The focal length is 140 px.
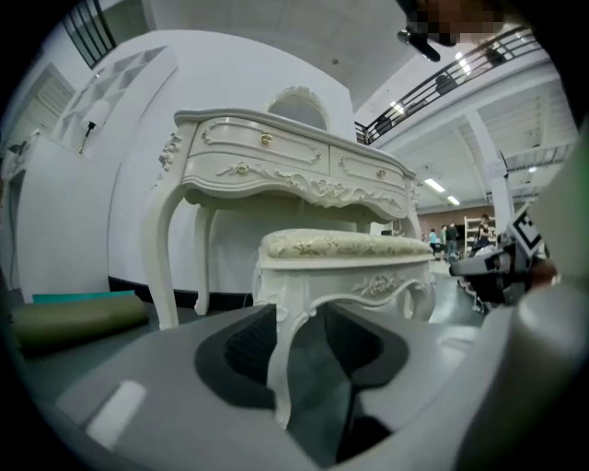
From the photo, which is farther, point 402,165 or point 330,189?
point 402,165

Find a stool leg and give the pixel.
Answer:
(282, 367)

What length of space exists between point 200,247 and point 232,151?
1.520 ft

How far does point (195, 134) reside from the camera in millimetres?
271

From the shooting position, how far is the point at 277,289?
14.5 cm

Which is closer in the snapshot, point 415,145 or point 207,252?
point 207,252

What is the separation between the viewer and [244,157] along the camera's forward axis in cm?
29.5

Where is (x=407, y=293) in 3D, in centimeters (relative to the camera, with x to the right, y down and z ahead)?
(48.2, 26.4, 49.3)

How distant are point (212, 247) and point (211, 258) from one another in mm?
53

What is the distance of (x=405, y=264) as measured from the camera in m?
0.199

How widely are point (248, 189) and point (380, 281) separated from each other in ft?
1.052

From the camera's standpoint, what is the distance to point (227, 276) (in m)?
0.665

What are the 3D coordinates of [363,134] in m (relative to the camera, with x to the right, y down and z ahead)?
(1.748, -2.707, 3.074)

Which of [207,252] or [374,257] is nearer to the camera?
[374,257]

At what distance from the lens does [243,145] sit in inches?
11.50

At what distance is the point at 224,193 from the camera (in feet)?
0.963

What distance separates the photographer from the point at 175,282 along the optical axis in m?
0.576

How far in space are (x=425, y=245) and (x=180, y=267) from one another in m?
0.961
